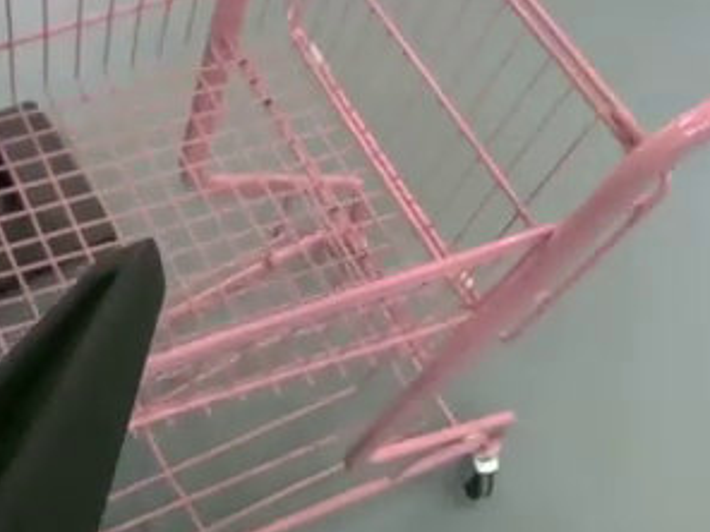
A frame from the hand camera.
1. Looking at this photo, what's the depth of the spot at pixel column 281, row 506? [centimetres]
about 108.6 cm
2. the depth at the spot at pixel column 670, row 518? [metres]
about 1.164 m
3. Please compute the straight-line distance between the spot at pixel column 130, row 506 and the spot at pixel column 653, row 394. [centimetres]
about 82.8 cm
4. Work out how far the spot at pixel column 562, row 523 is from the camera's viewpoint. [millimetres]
about 1132 mm
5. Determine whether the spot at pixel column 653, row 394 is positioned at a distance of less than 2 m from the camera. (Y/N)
Y
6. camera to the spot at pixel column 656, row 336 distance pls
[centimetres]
about 132.6 cm
